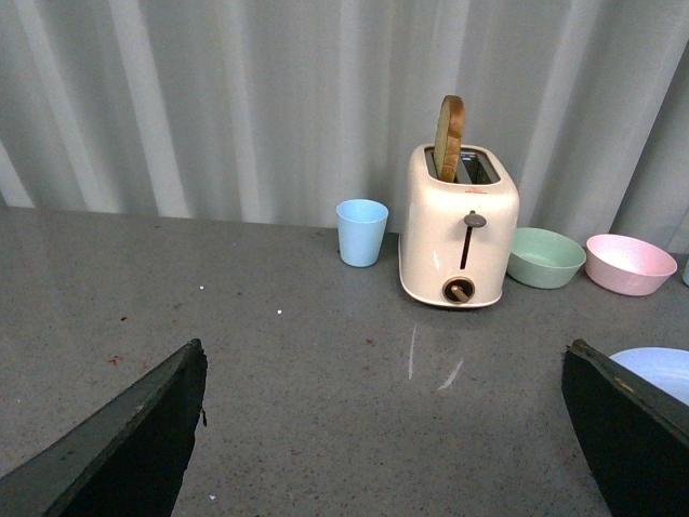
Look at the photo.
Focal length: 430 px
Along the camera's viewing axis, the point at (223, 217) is eight hundred nine millimetres out.
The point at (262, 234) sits seven hundred forty-nine millimetres from the camera.
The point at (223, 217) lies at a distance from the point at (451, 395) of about five hundred forty-one millimetres.
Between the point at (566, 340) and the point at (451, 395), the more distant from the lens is the point at (566, 340).
